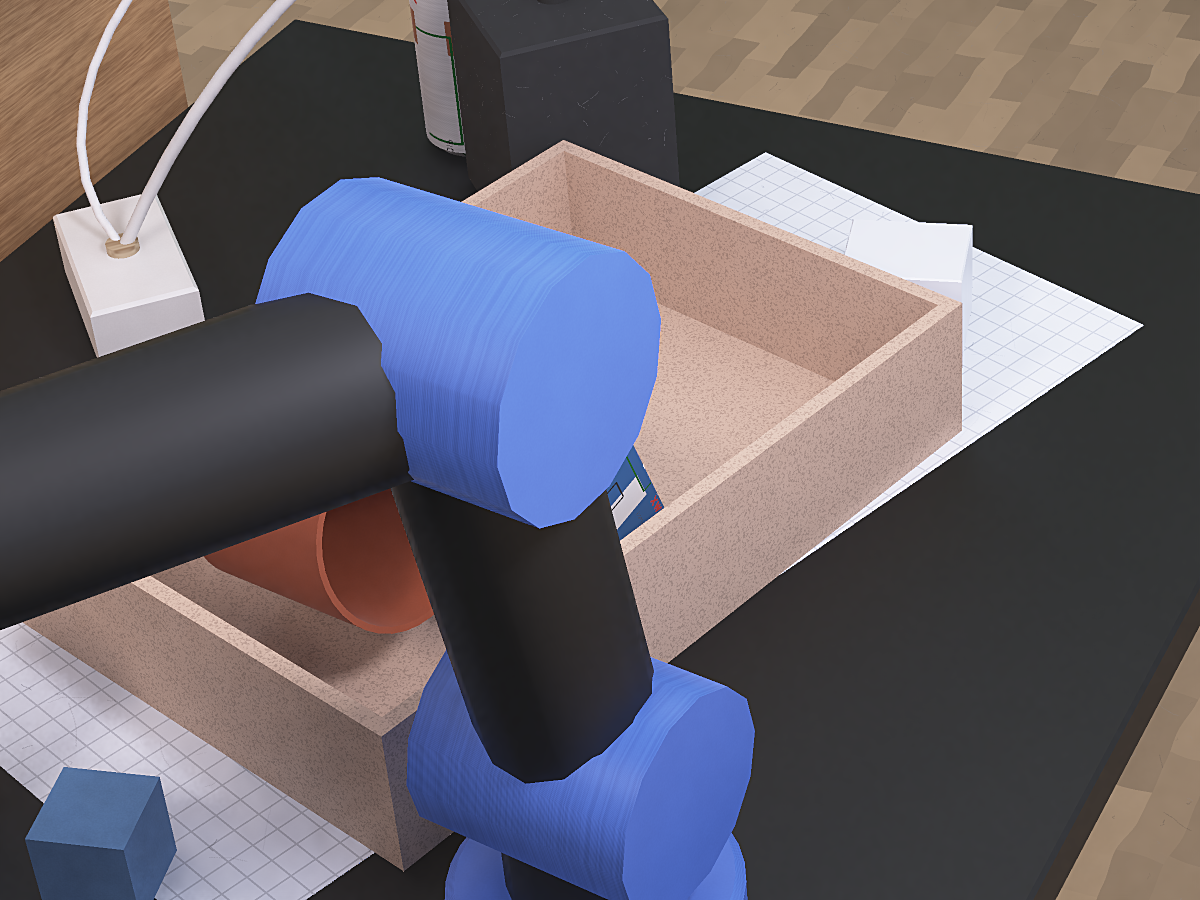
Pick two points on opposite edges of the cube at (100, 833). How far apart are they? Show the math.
Real size ≈ 6.2 cm
Edge pixels: (28, 833), (172, 833)
Size in pixels = 172 - 28 = 144 px
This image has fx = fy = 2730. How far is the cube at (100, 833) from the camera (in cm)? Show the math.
Depth = focal length × real size / size in pixels = 2730 × 6.2 / 144 = 117.5 cm
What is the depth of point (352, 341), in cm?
83.4
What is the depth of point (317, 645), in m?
1.235
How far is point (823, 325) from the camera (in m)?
1.353
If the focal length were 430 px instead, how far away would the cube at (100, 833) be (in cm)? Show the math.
Depth = focal length × real size / size in pixels = 430 × 6.2 / 144 = 18.5 cm
